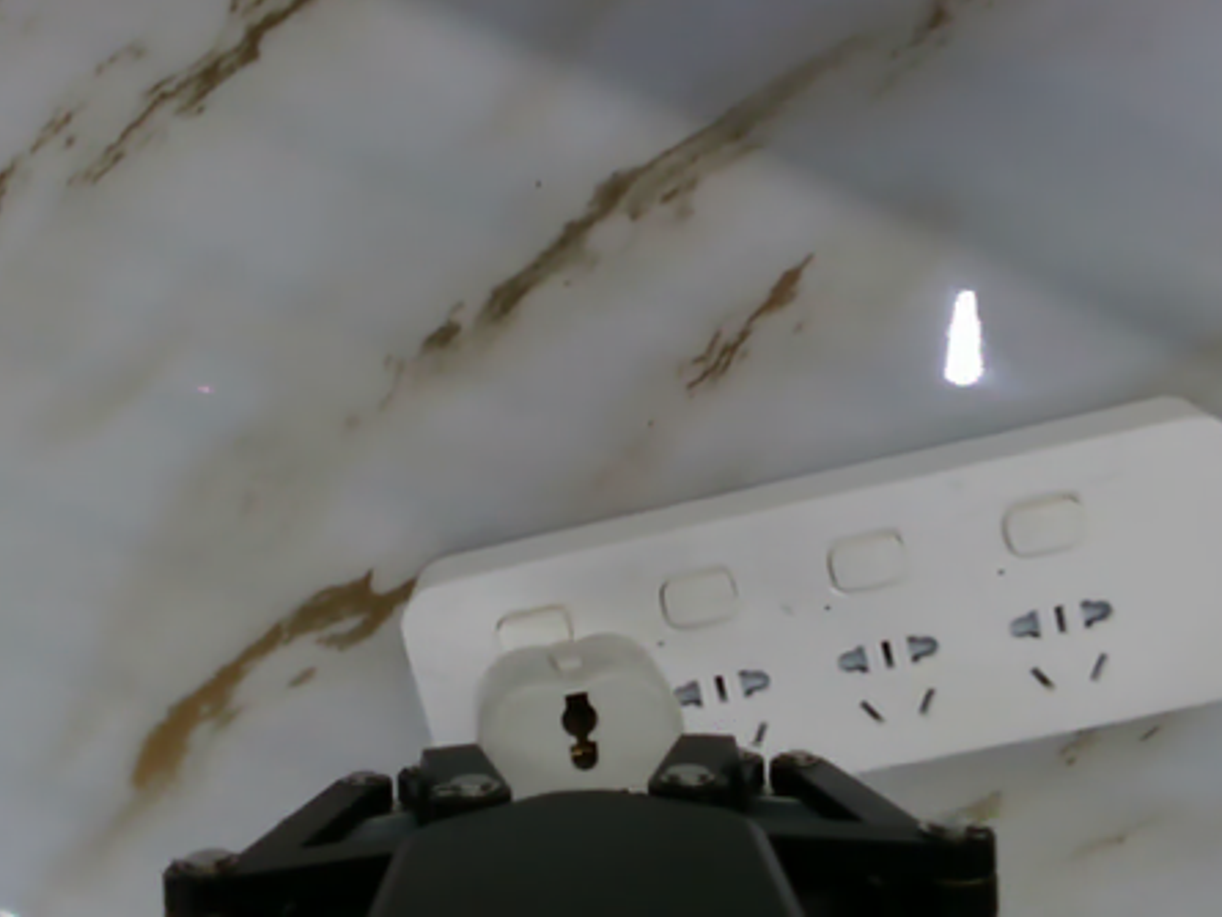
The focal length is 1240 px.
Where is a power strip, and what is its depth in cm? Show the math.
Location: (970, 597)
Edge pixels: (810, 476), (872, 766)
Size in pixels = √((872 − 810)² + (766 − 476)²) = 297 px
True size ≈ 7.6 cm
Depth = focal length × true size / size in pixels = 1240 × 7.6 / 297 = 31.7 cm
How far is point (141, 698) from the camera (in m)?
0.351
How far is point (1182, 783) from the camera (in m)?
0.345
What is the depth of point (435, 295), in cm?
32.2
